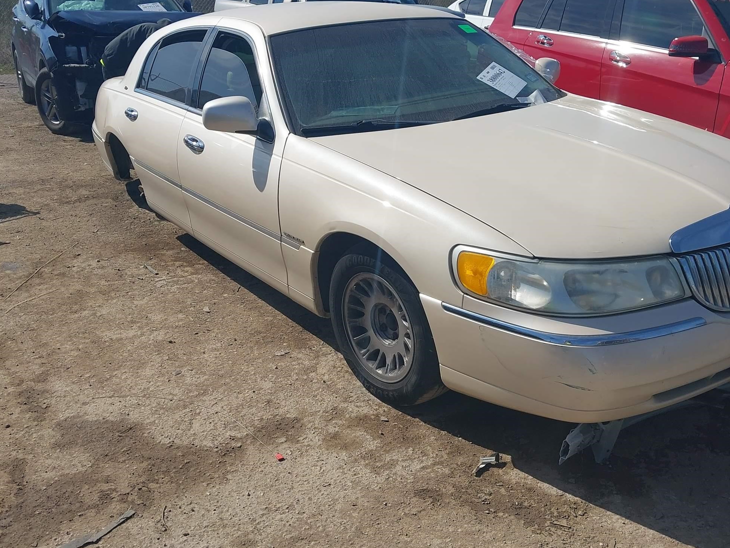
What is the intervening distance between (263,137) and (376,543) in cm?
204

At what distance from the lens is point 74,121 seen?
30.6ft

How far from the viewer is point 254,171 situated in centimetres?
395

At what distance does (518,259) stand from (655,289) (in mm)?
500

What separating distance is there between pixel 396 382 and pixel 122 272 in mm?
2627

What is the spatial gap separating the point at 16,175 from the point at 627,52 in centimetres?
586

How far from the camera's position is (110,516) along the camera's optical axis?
2.99 m

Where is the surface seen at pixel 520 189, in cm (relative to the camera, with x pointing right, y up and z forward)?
(62, 34, 308)

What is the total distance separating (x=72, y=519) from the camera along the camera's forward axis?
2.98 m

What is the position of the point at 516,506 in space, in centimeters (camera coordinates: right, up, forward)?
(56, -86, 290)

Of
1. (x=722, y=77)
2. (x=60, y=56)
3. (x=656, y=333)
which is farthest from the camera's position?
(x=60, y=56)

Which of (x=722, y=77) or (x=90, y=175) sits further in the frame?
(x=90, y=175)

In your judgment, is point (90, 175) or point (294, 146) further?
point (90, 175)

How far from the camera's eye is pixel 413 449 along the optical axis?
10.8 feet

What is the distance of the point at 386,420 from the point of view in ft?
11.5

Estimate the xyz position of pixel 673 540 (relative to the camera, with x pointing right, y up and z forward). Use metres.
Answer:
(1.07, -0.92, 2.67)

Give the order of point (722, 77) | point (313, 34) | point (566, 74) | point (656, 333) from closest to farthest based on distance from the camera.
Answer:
point (656, 333) → point (313, 34) → point (722, 77) → point (566, 74)

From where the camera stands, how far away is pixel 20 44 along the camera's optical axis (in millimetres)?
10510

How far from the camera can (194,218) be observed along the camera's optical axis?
4796 millimetres

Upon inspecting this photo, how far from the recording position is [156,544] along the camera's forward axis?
9.27 feet

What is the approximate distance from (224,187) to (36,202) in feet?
11.0

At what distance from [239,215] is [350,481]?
5.54 feet

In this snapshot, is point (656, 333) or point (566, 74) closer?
point (656, 333)
